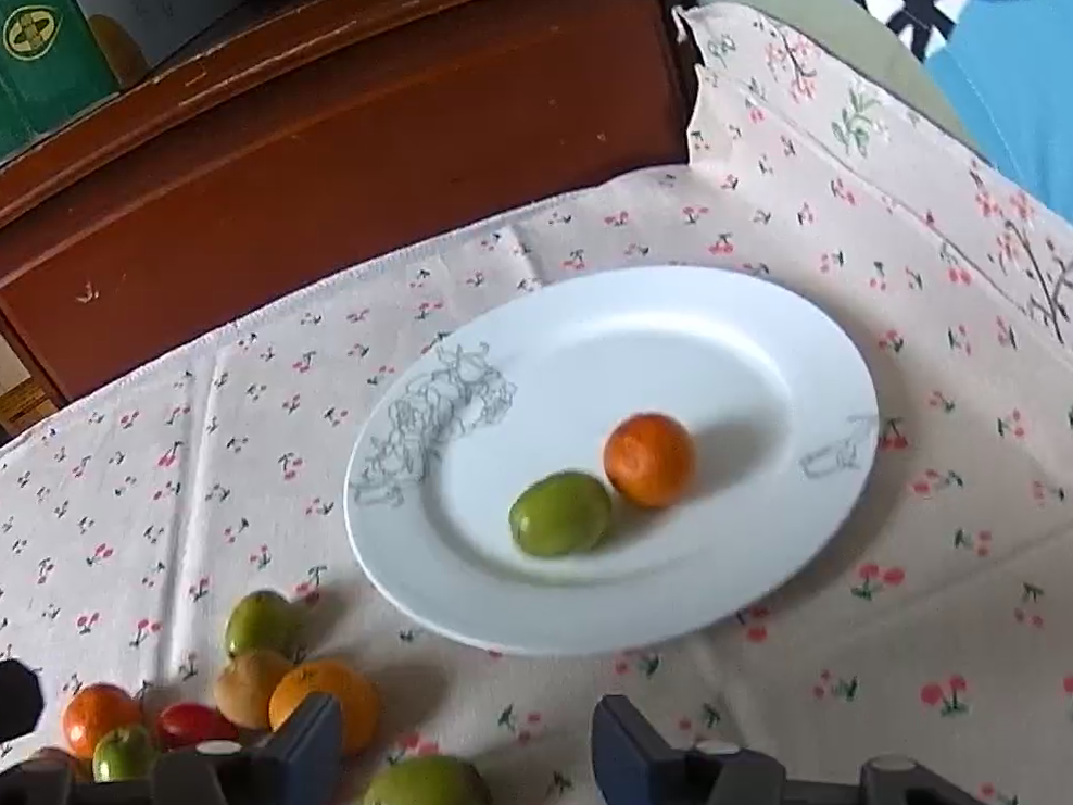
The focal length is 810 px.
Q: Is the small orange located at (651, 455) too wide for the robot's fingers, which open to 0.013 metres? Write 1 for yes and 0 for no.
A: 1
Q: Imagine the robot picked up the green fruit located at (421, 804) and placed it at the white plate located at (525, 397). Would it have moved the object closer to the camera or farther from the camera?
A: farther
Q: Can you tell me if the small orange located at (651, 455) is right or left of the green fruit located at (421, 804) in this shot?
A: right
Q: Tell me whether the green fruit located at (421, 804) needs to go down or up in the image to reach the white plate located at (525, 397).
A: up
